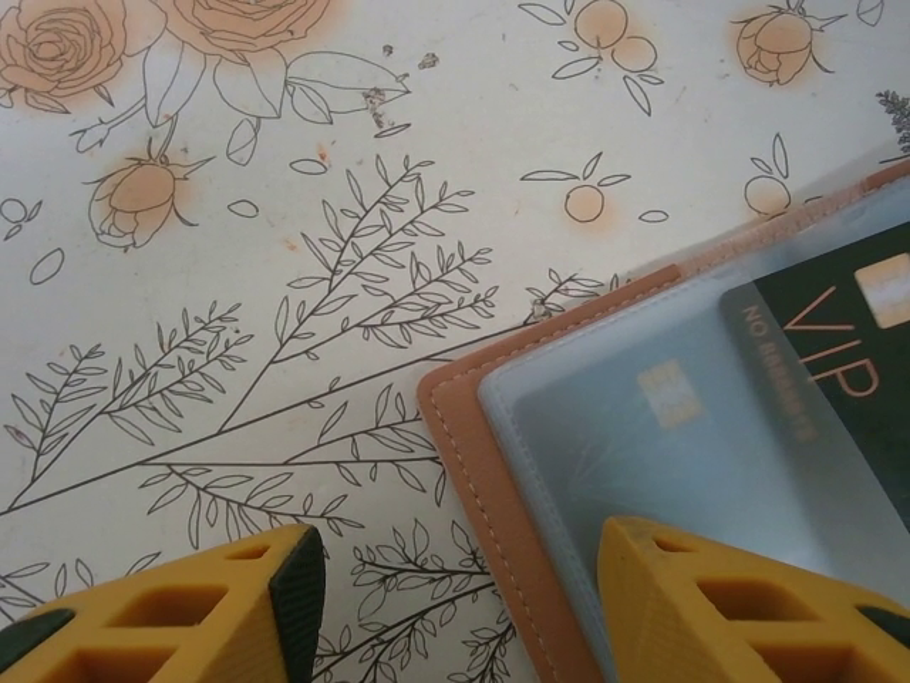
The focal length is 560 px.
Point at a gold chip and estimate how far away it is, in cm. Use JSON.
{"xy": [668, 390], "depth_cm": 10.2}
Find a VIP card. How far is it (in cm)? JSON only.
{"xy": [841, 356], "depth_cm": 9.7}
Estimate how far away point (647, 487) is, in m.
0.10
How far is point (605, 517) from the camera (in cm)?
9.9
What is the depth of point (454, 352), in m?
0.11
